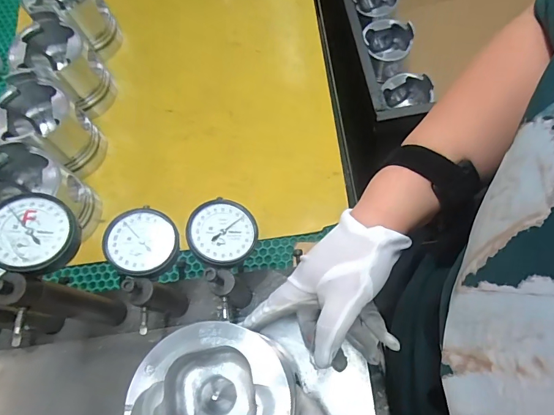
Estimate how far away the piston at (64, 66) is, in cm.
56.2
